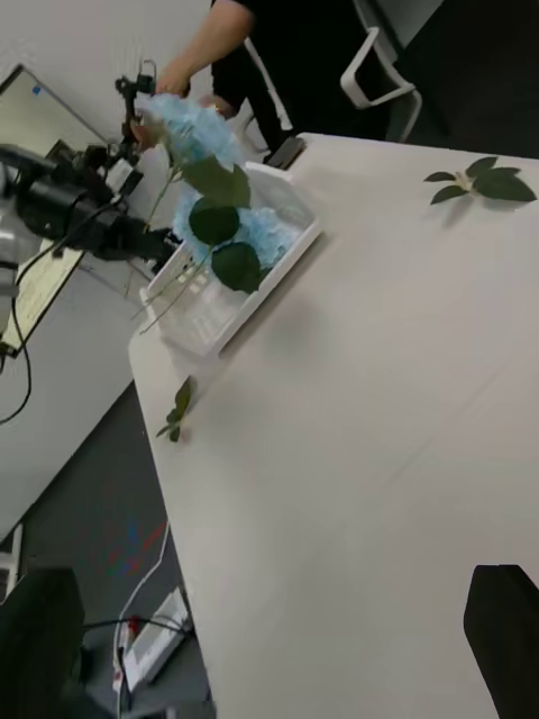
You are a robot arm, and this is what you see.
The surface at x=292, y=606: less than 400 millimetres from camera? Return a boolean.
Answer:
false
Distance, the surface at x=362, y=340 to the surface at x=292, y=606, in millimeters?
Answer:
roughly 339 millimetres
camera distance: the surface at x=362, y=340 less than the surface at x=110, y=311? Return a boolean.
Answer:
true
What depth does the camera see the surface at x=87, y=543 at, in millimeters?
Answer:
roughly 2426 millimetres
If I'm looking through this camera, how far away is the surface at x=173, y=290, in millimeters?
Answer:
roughly 992 millimetres
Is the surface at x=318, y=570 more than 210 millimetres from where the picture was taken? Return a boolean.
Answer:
true
